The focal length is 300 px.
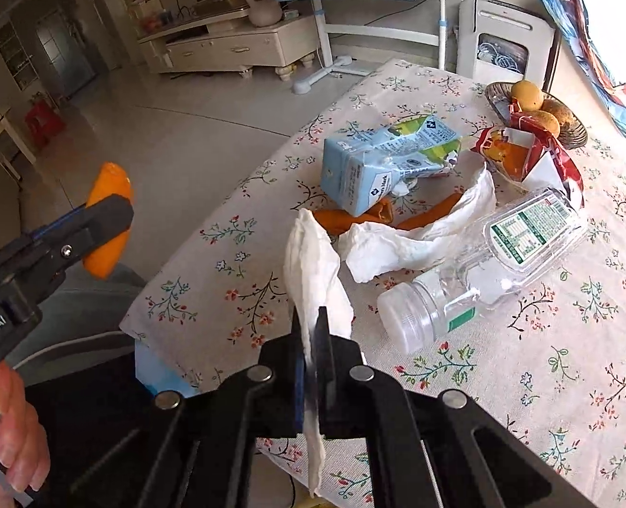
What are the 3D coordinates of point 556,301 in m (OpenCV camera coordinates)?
(0.189, 0.039, 0.168)

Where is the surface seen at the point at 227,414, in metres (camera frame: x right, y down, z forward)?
(-0.021, 0.040, 0.063)

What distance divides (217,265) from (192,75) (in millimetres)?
2129

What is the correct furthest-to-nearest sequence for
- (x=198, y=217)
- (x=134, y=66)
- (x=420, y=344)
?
(x=134, y=66) > (x=198, y=217) > (x=420, y=344)

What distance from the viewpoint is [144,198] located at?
3.367 feet

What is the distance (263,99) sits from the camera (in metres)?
1.246

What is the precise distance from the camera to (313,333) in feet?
0.333

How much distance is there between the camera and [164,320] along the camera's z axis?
21.3cm

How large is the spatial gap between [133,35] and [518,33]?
3.571 meters

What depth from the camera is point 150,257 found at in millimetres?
847

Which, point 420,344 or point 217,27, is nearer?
point 420,344

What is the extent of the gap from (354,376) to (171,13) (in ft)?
8.958

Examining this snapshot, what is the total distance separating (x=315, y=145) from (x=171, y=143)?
3.976 ft

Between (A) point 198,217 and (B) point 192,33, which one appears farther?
(B) point 192,33

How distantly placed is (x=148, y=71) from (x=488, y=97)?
309.3 cm

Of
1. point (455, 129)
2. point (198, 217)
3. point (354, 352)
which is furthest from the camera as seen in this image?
point (198, 217)

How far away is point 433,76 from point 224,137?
3.209 ft

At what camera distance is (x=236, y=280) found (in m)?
0.226

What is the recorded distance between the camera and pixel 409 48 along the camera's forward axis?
110.7cm

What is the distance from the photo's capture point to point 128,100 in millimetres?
1839

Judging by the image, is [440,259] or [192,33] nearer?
[440,259]

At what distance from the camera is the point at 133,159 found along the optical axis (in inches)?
48.73

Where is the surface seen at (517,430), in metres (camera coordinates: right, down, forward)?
(0.131, 0.115, 0.129)
